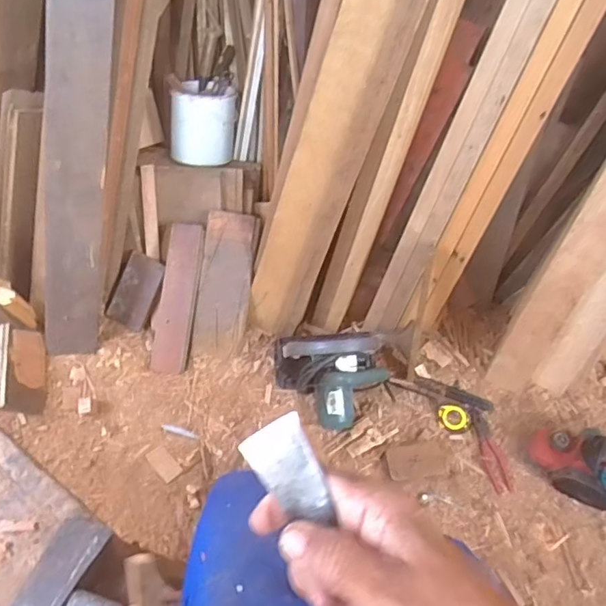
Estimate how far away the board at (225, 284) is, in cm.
136.0
